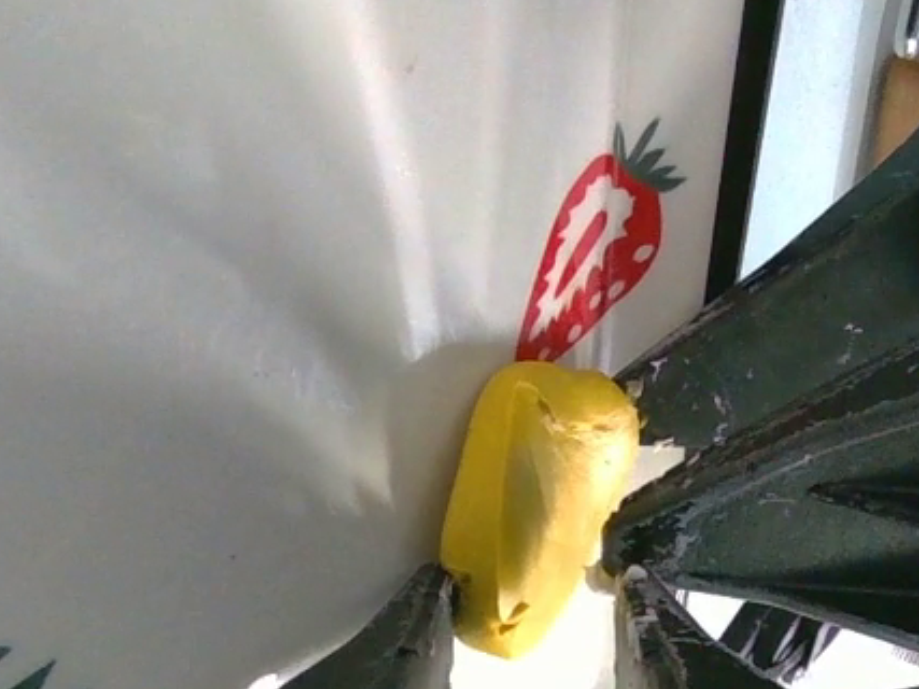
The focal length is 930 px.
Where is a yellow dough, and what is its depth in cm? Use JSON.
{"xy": [554, 425], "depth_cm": 14.2}
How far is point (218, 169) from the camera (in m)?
0.089
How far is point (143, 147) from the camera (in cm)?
8.2
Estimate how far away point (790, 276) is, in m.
0.152
